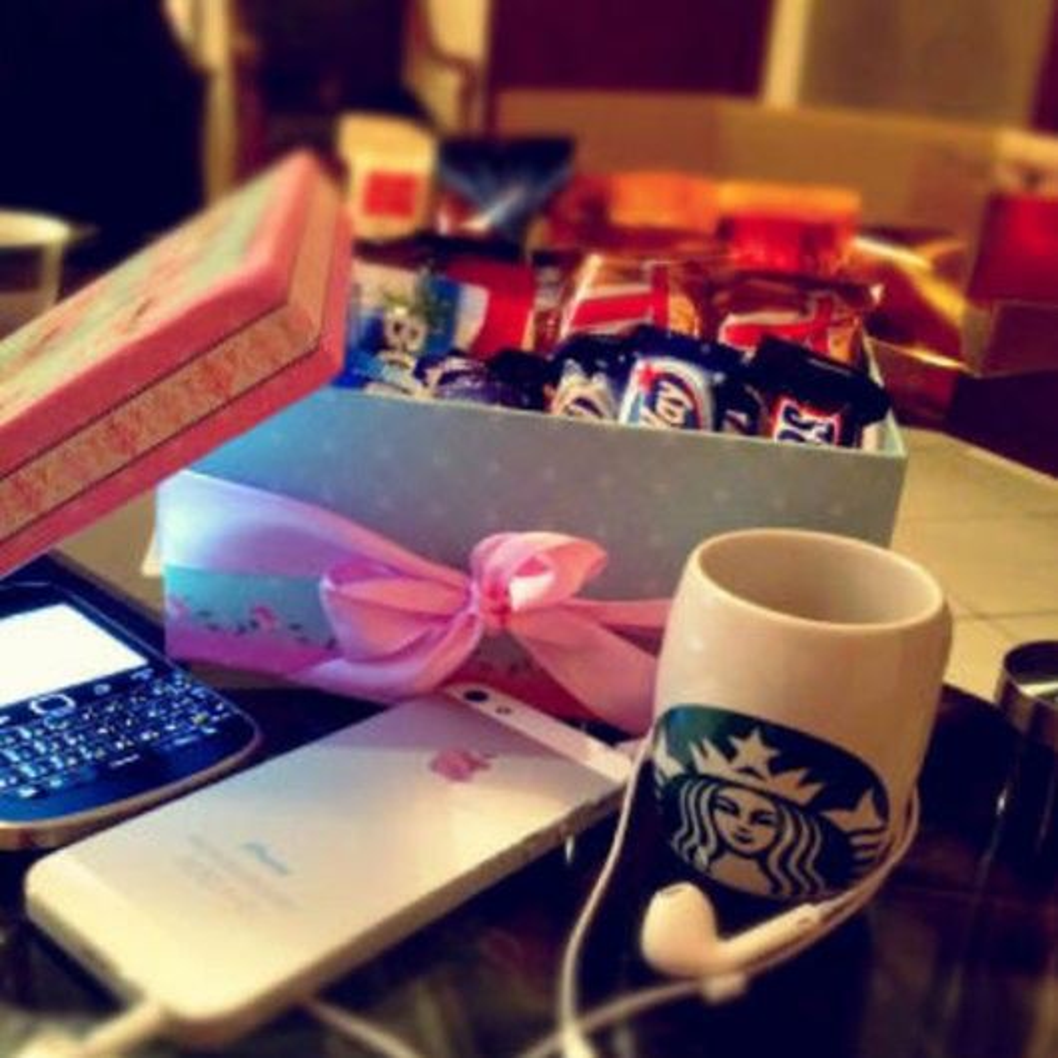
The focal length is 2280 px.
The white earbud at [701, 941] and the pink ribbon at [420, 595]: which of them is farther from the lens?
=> the pink ribbon
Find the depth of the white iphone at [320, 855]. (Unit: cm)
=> 46 centimeters
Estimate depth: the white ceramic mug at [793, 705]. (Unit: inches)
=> 18 inches
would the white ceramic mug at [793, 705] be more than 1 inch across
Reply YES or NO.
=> YES
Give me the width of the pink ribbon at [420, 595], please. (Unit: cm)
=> 3 centimeters
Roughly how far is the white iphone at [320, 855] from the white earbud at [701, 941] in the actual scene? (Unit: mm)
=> 79 millimeters
